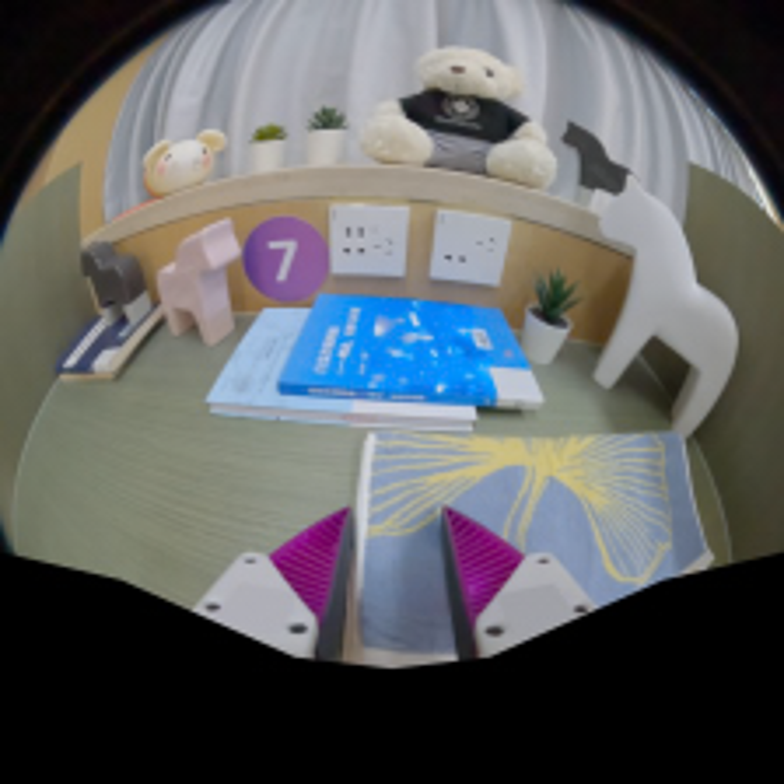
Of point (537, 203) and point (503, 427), point (537, 203) is higher.
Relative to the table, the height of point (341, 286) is 1.7 in.
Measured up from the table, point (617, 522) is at 0.6 in.
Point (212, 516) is 0.0 in above the table.
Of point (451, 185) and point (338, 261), point (451, 185) is higher.
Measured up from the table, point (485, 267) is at 3.4 in.
